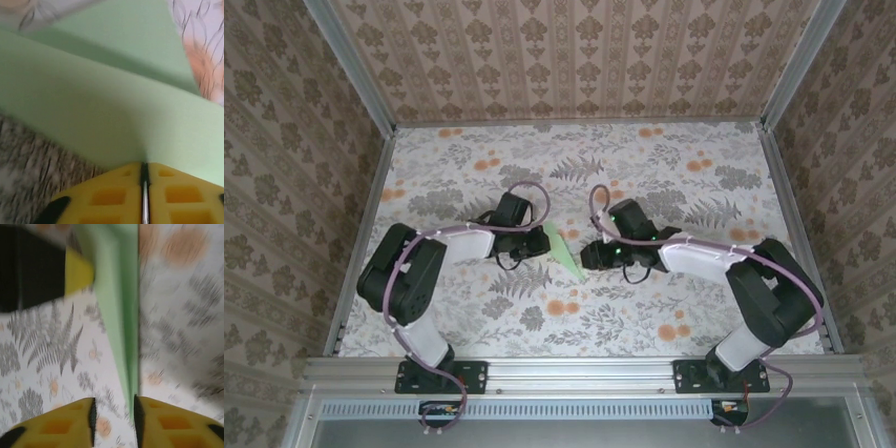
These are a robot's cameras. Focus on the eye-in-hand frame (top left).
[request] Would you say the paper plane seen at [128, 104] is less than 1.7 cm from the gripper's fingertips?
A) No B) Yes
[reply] A
